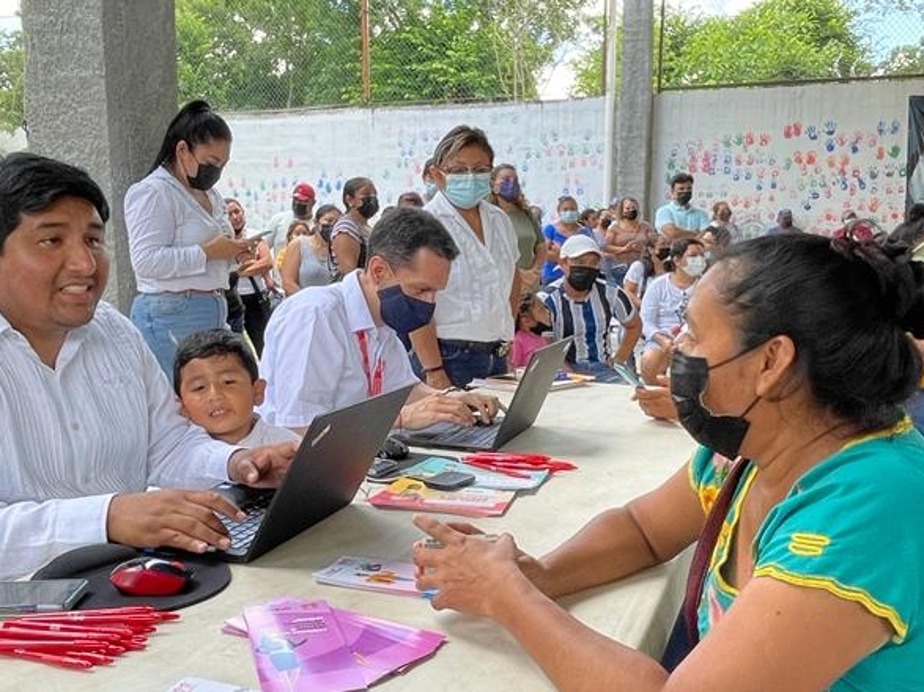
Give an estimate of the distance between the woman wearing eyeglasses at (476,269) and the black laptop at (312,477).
6.4ft
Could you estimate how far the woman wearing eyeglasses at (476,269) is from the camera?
10.9ft
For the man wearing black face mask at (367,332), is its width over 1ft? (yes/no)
yes
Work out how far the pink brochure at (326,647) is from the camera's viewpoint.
3.8ft
